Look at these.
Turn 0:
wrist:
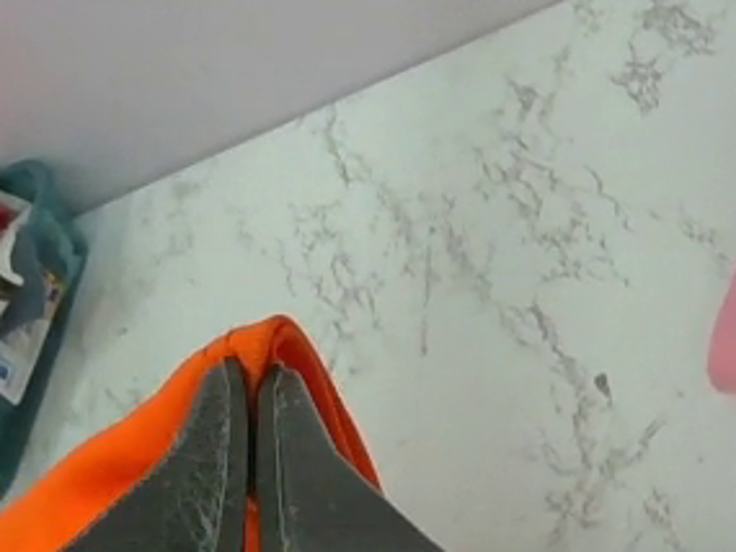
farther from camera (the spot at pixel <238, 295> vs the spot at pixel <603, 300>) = spot at pixel <238, 295>
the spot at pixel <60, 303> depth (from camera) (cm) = 87.4
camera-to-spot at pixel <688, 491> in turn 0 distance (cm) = 48.0
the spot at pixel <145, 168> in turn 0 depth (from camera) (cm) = 92.3
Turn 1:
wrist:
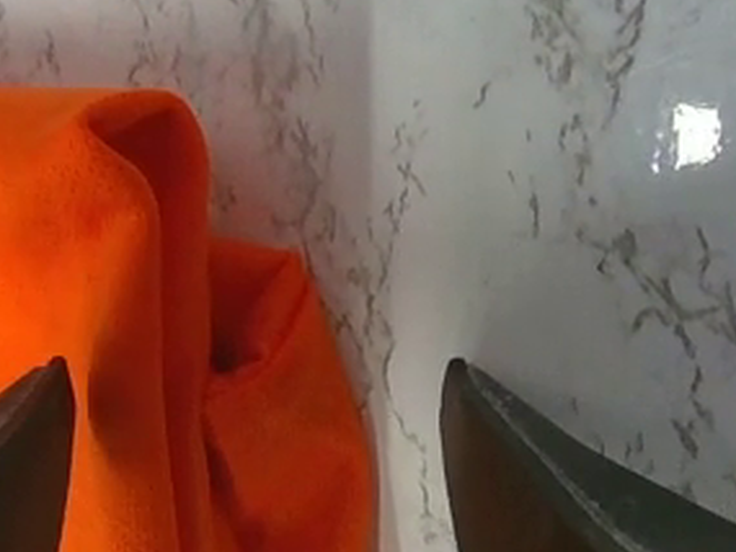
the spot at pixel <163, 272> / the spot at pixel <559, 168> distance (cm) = 5.9
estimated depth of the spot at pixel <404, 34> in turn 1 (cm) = 14.6
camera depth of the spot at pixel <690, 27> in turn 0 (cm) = 64.3
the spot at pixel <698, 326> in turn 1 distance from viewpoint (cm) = 13.1
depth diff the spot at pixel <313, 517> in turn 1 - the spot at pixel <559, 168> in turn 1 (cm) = 2.9
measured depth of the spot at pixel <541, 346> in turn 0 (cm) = 57.3
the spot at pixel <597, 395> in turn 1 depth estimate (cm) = 14.2
